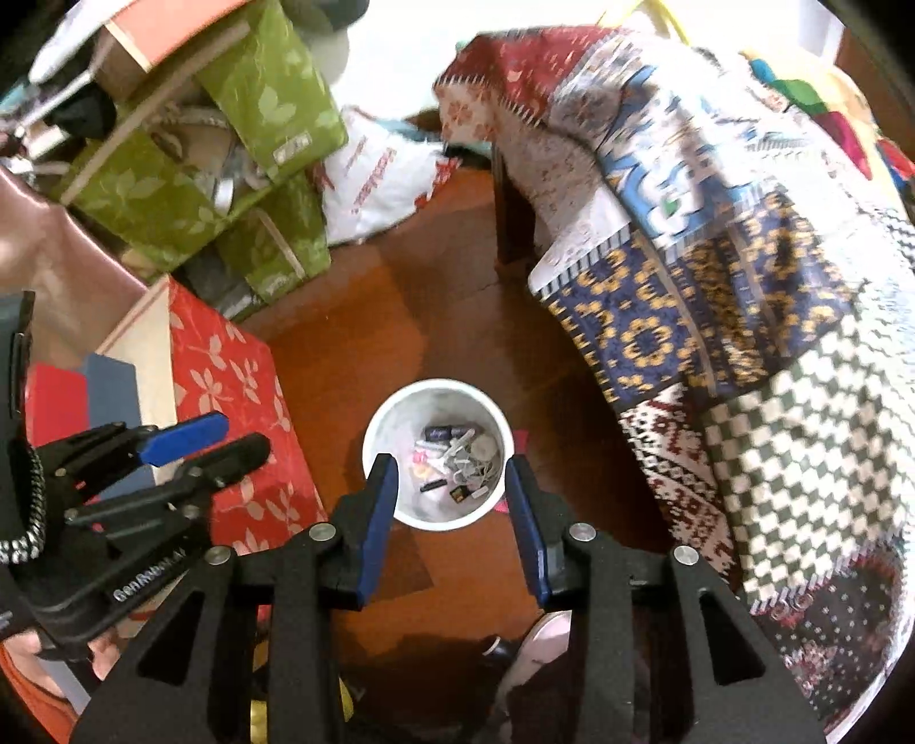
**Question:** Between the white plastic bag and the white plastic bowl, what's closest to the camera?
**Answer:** The white plastic bowl

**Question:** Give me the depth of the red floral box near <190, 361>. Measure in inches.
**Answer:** ~16.1 in

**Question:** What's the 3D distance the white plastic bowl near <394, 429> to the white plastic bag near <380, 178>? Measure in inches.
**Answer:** ~21.1 in

